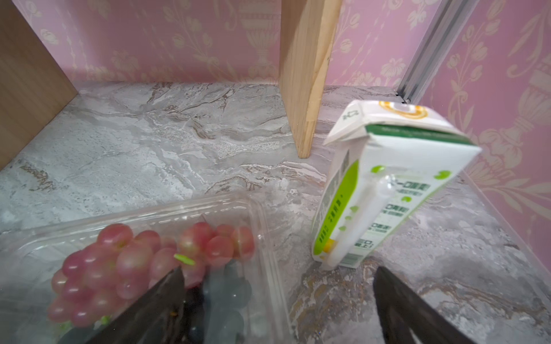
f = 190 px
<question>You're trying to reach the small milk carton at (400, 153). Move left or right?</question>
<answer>right</answer>
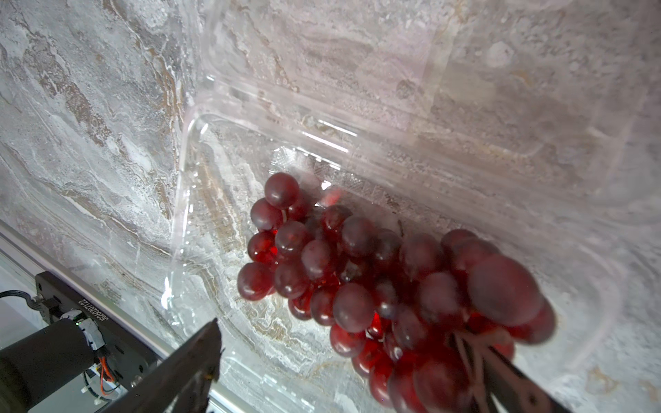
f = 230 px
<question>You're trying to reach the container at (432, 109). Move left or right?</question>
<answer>right</answer>
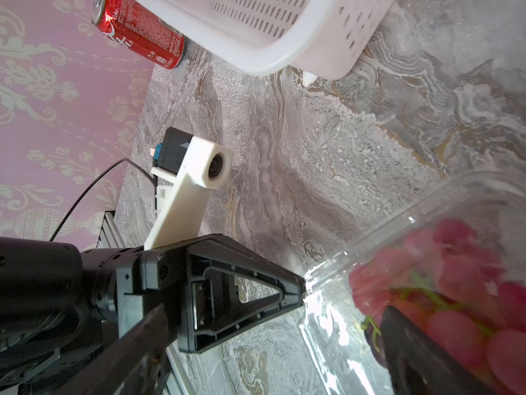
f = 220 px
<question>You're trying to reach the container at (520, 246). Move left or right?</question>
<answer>right</answer>
